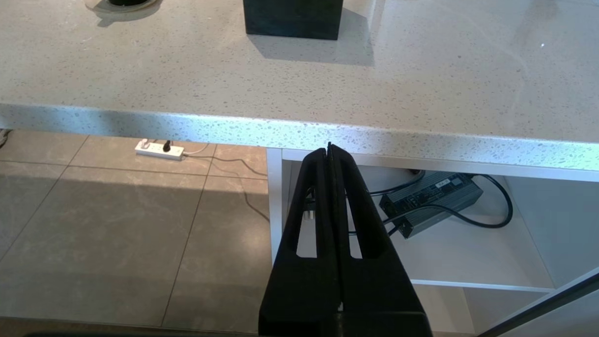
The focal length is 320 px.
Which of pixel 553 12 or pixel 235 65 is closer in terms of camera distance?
pixel 235 65

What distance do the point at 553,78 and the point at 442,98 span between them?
0.15 m

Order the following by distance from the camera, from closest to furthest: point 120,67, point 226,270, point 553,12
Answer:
point 120,67 < point 553,12 < point 226,270

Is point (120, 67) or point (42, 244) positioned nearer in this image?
point (120, 67)

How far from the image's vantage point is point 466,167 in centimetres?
34.9

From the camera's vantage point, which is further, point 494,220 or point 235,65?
point 494,220

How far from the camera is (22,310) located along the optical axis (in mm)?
1028

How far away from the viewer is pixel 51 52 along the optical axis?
35.7 centimetres

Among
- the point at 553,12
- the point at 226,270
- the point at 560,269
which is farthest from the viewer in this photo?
the point at 226,270

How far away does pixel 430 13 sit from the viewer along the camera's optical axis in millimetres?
448

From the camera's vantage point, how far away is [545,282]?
65.0 cm

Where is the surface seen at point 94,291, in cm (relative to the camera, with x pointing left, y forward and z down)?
(70.0, 106.7, 41.8)

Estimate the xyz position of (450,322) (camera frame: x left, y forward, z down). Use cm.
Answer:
(-49.9, 102.8, 50.7)

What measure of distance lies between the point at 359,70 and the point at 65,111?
312mm

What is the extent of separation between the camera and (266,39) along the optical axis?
38.5 centimetres

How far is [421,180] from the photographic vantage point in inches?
27.67

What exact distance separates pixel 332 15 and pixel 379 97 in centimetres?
13.7

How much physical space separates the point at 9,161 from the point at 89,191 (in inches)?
16.15

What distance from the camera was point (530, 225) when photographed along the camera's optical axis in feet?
2.28

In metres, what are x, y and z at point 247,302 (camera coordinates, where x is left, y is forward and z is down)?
(0.178, 1.069, 0.455)

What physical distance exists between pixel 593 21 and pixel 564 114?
9.79 inches

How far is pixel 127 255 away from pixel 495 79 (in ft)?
4.02

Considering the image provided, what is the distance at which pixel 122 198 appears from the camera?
1.27 meters
